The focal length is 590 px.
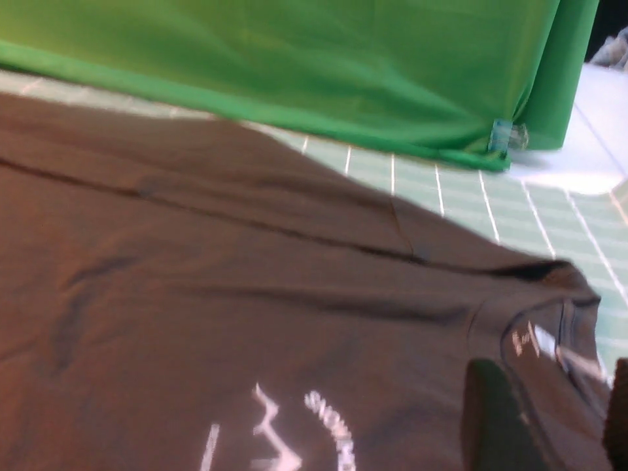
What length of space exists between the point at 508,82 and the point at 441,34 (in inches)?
3.32

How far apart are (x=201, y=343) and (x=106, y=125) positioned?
0.306 meters

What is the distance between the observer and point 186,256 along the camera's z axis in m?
0.412

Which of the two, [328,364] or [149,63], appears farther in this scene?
[149,63]

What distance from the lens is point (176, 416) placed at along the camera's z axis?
29.6 centimetres

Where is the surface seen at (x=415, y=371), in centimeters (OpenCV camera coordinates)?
(5.8, 7.8, 33.8)

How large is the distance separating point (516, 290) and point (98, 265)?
11.20 inches

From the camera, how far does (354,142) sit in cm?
63.3

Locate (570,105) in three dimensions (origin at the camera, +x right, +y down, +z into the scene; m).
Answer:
(0.275, -0.140, 0.629)

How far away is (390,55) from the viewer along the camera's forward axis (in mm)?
598

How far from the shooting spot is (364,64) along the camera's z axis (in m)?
0.606

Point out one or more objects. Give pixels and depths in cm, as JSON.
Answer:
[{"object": "collar", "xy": [546, 327], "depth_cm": 38.1}]

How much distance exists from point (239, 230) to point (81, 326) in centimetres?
13.8

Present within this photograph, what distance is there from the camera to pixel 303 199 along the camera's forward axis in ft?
1.600

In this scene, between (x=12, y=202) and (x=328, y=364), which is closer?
(x=328, y=364)

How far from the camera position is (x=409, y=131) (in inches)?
24.70

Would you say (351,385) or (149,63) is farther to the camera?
(149,63)

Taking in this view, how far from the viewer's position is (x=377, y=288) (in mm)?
403
